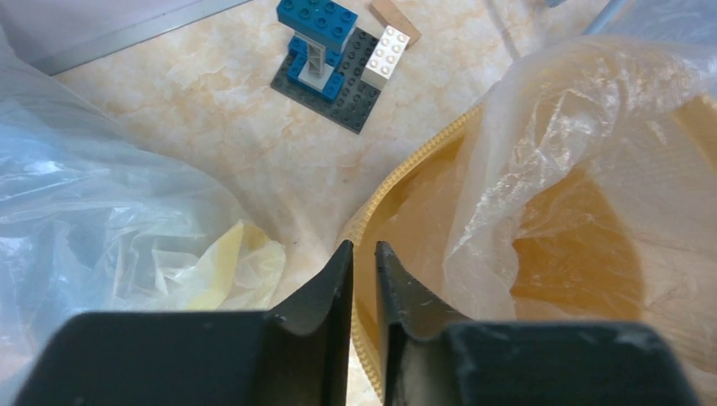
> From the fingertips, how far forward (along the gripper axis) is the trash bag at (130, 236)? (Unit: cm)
6.9 centimeters
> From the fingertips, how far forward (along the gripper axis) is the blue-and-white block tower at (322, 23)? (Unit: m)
0.239 meters
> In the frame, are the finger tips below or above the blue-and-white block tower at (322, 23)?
below
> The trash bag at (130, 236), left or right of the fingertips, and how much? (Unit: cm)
left: 17.0 centimeters
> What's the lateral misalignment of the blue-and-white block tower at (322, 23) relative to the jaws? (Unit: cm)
left: 3.7 centimeters
